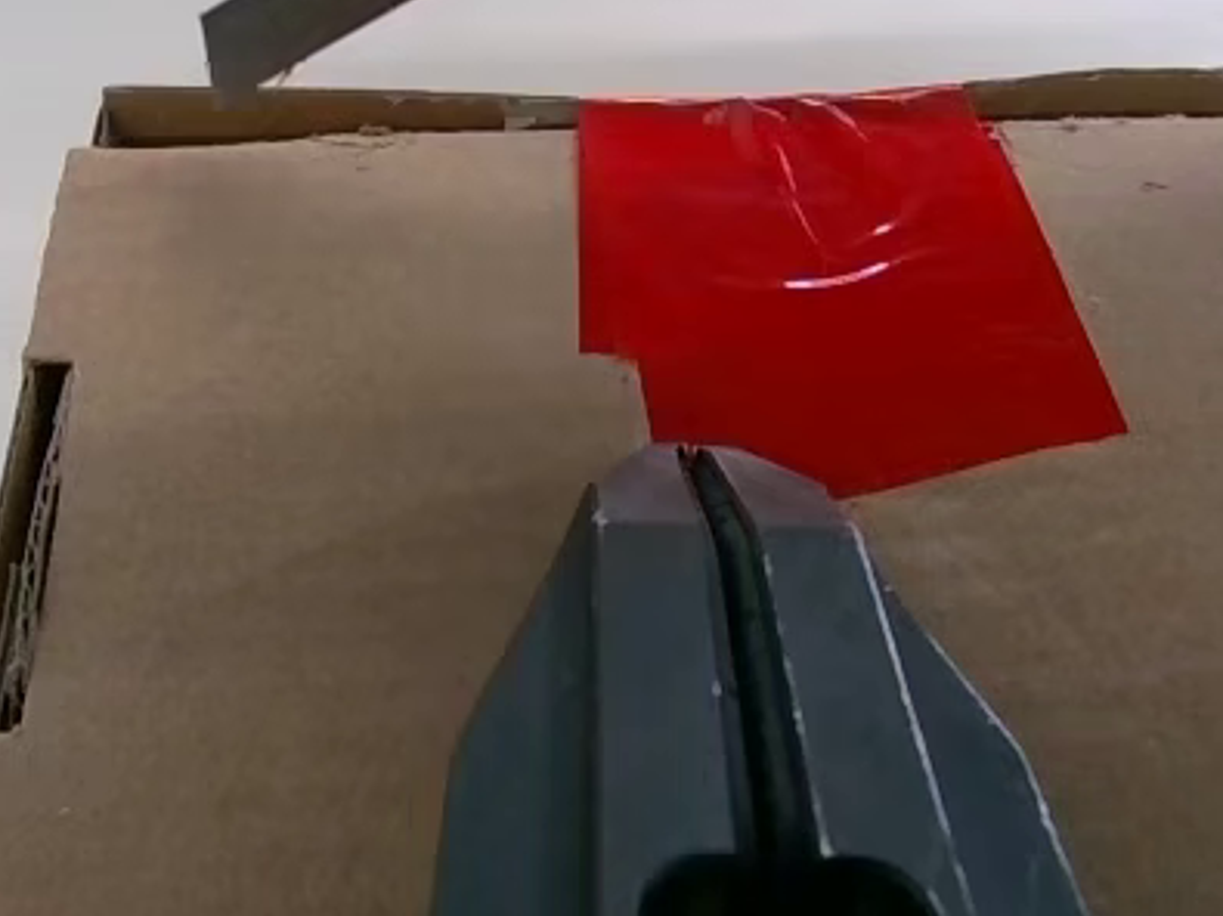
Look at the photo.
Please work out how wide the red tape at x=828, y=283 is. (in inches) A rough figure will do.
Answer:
I'd estimate 2 inches.
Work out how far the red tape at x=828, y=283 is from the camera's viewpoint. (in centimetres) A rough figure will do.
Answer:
13 centimetres, roughly.
